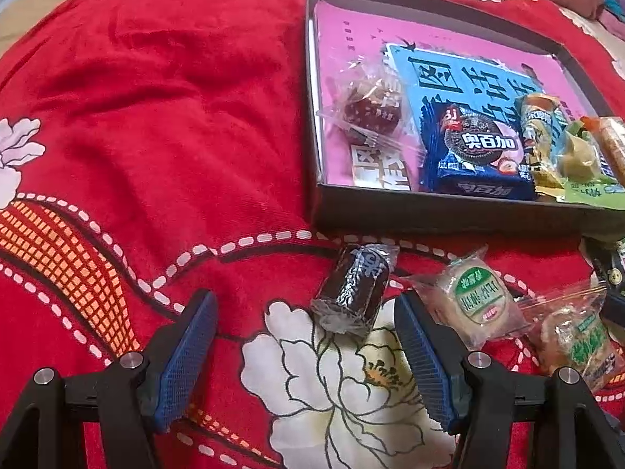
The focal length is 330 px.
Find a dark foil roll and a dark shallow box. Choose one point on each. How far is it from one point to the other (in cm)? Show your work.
Dark foil roll: pixel (356, 289), depth ≈ 11.9 cm
Dark shallow box: pixel (422, 213), depth ≈ 13.8 cm
Difference in the image plane ≈ 4.3 cm
Depth difference = 13.8 − 11.9 = 1.9 cm
Straight-line distance = √(difference in the image plane² + depth difference²) = √(4.3² + 1.9²) = 4.7 cm
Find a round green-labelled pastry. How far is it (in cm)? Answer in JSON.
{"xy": [474, 297], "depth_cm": 12.2}
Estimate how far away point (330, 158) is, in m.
0.170
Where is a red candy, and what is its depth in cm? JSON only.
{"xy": [371, 110], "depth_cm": 15.8}
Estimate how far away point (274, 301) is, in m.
0.125
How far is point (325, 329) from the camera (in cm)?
12.7
